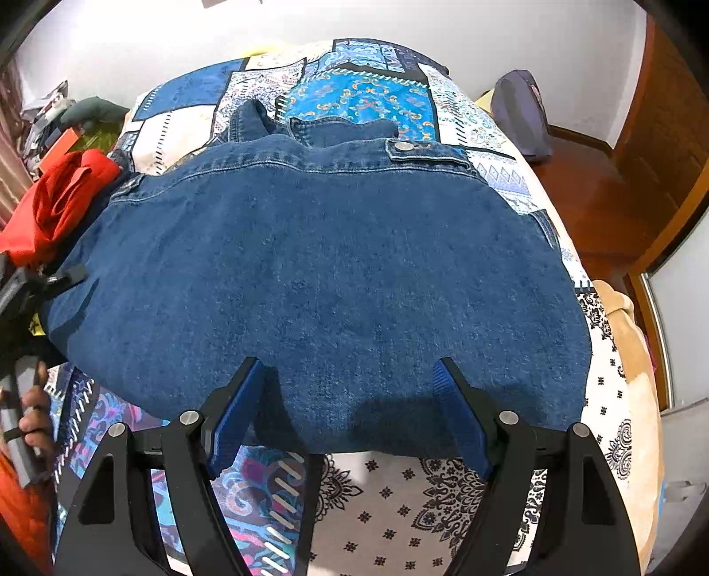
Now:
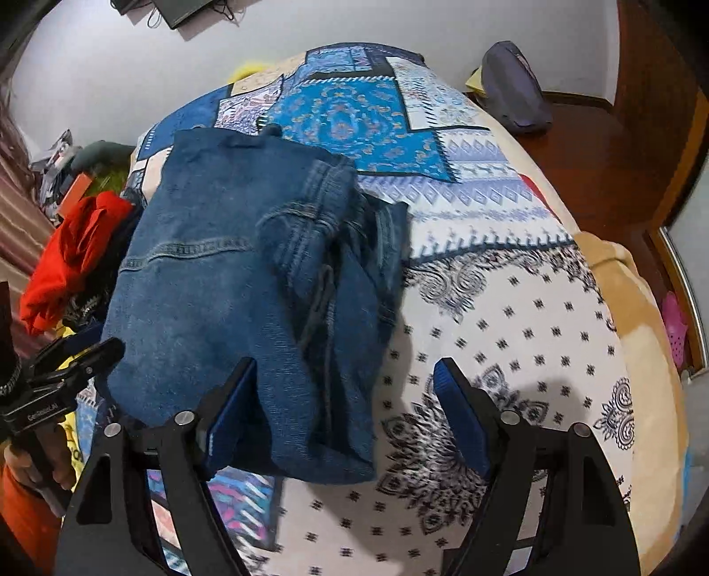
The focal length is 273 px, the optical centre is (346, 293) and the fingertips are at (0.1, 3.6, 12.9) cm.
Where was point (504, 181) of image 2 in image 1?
[527, 216]
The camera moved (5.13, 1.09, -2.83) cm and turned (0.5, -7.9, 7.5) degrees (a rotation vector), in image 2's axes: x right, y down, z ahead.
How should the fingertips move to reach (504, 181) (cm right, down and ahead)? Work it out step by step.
Match in image 1: (527, 216)
Lens distortion: too large to triangulate
Depth by eye ≈ 24.5 cm
Right of the camera ≈ 17.4 cm
Down from the camera ≈ -12.3 cm
From the fingertips = (right, down, depth) − fingertips = (17.4, -12.3, 24.5) − (0.1, 3.6, 12.9) = (17.3, -15.9, 11.6) cm
Between the fingers? no
